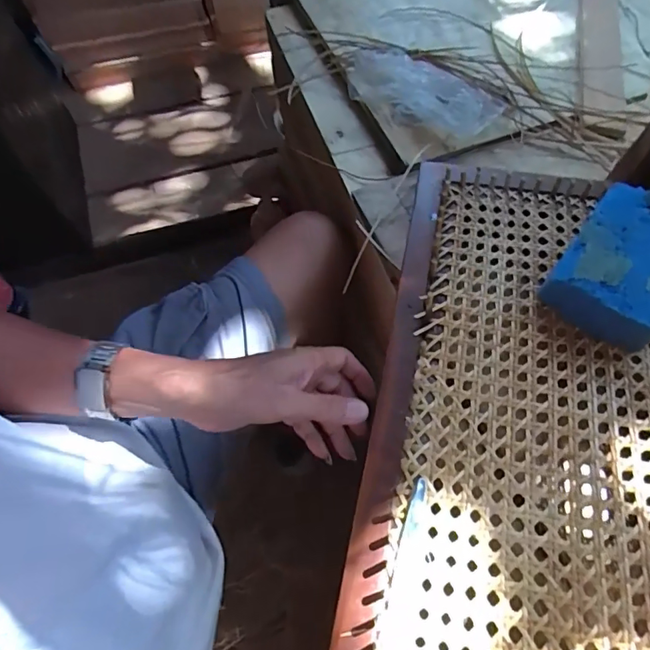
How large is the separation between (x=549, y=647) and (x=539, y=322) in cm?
22.5

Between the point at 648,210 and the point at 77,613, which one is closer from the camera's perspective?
the point at 77,613

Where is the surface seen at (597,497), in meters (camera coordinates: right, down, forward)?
(0.192, 0.120, 0.328)

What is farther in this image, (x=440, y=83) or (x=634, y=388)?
(x=440, y=83)

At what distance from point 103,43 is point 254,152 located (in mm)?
515

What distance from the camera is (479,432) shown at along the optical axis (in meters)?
0.36

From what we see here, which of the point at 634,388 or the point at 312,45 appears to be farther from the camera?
the point at 312,45

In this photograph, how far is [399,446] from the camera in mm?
365

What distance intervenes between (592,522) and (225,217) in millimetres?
1020

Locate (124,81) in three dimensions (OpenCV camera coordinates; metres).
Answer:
(-0.554, -0.691, 1.367)

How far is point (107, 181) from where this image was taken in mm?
1247

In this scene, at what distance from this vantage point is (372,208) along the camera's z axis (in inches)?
20.20

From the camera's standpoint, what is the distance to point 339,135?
56.8 centimetres

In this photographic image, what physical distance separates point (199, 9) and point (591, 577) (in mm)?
1471

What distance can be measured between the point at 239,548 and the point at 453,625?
644 millimetres

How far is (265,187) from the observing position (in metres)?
1.18

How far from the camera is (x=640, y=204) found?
0.37 metres

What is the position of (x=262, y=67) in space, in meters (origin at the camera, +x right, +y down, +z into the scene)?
(-0.179, -0.763, 1.378)

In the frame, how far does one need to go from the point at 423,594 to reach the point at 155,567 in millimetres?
189

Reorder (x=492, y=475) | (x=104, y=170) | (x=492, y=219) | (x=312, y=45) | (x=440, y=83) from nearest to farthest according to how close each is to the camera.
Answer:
(x=492, y=475) → (x=492, y=219) → (x=440, y=83) → (x=312, y=45) → (x=104, y=170)

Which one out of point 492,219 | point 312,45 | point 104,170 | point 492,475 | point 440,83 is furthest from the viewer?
point 104,170

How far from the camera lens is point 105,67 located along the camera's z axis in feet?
4.42

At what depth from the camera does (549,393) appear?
14.31 inches
